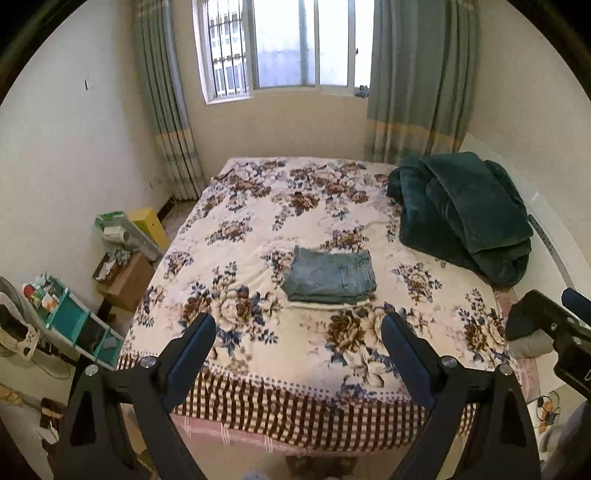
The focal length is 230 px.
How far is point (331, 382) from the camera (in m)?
0.61
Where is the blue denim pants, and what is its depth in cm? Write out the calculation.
Position in the image: (330, 276)
Edge pixels: (284, 275), (375, 279)
Size in pixels = sqrt((375 - 284)^2 + (279 - 275)^2) = 91 px
Actual size: about 30.6 cm
Distance = focal length * actual size / size in pixels = 230 * 30.6 / 91 = 77.3 cm
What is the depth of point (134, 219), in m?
1.43
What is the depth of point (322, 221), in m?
1.12
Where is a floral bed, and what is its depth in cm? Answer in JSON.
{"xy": [258, 229], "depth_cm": 109.9}
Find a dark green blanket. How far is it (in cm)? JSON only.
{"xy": [465, 210], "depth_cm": 79.6}
